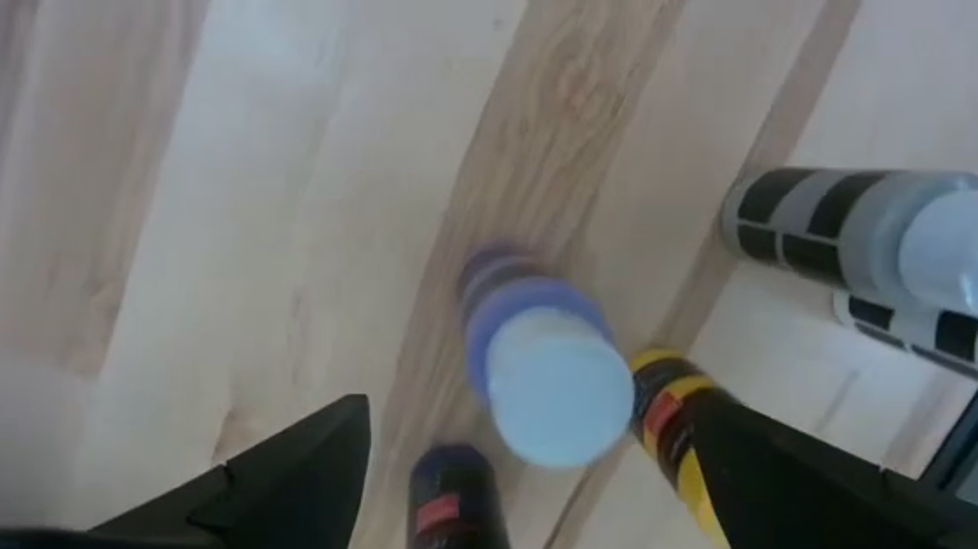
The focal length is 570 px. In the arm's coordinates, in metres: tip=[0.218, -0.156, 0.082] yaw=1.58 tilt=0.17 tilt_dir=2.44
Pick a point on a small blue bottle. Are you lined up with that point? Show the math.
Small blue bottle: at (536, 358)
Spot straight below the gripper: (547, 418)
Offset right in the image ≈ -0.003 m
Offset up in the image ≈ 0.014 m
Image right, in the arm's axes = (cos(yaw), sin(yaw)) = (cos(1.58), sin(1.58)) = (-0.009, 1.000)
Image up, in the arm's axes = (-sin(yaw), cos(yaw)) = (-1.000, -0.009)
Move = offset right · image right + offset up · image up = -0.003 · (-0.009, 1.000) + 0.014 · (-1.000, -0.009) = (-0.014, -0.003) m
Goal = tip + move = (0.218, -0.156) + (-0.014, -0.003) = (0.204, -0.159) m
Length of the move = √((-0.014)² + (-0.003)²) = 0.014 m
Lined up (within 0.02 m)? 0.014 < 0.02, so yes
